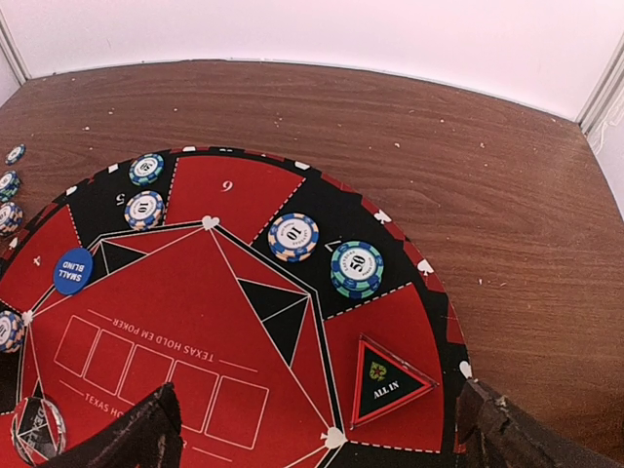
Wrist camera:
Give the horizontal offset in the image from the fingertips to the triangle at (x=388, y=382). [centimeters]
right 4.8
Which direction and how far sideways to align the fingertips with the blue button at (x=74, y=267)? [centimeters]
left 22.7
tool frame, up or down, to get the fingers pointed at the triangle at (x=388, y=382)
down
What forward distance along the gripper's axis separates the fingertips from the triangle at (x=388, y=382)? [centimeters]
8.7
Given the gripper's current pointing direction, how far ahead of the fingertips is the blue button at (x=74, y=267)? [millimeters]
152
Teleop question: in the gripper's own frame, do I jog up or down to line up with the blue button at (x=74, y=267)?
down
